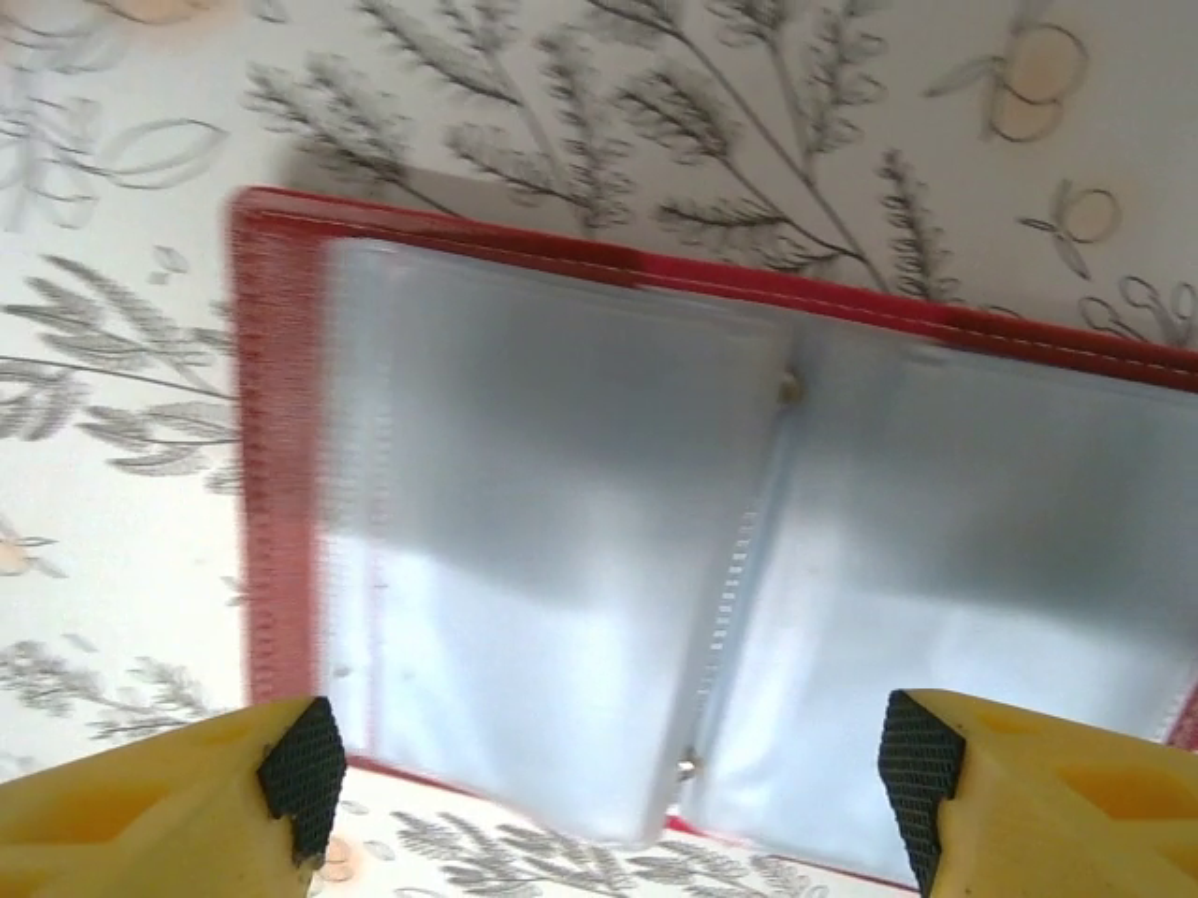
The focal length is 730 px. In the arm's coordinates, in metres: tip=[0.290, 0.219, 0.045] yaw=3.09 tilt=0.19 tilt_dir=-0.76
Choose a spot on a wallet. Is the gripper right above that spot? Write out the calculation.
Wallet: at (613, 522)
Going straight down, the gripper lands at: (632, 624)
Gap right in the picture ≈ -0.003 m
Gap up in the picture ≈ 0.018 m
Picture right, in the arm's axes = (cos(yaw), sin(yaw)) = (cos(3.09), sin(3.09)) = (-0.999, 0.052)
Picture up, in the arm's axes = (-sin(yaw), cos(yaw)) = (-0.052, -0.999)
Move = gap right × picture right + gap up × picture up = -0.003 × (-0.999, 0.052) + 0.018 × (-0.052, -0.999) = (0.002, -0.018) m
New position = tip + move = (0.290, 0.219) + (0.002, -0.018) = (0.292, 0.201) m
Distance to move = √(0.002² + (-0.018)²) = 0.018 m
Lined up (within 0.02 m)? 0.018 < 0.02, so yes
